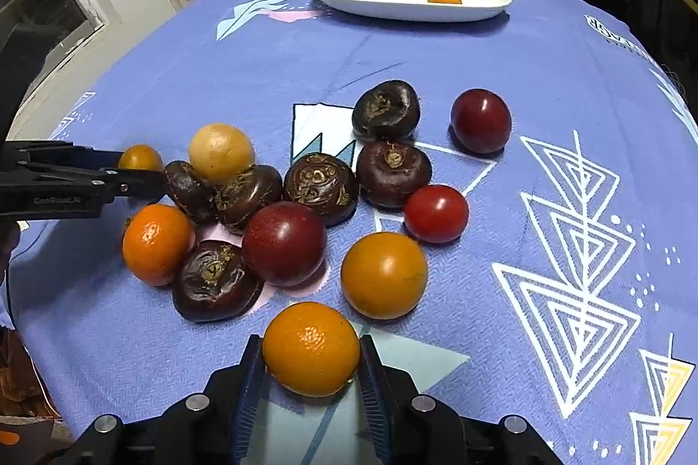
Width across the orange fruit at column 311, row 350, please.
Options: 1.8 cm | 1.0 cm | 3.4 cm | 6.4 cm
3.4 cm
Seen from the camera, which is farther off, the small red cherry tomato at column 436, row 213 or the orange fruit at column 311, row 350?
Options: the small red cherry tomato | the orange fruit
the small red cherry tomato
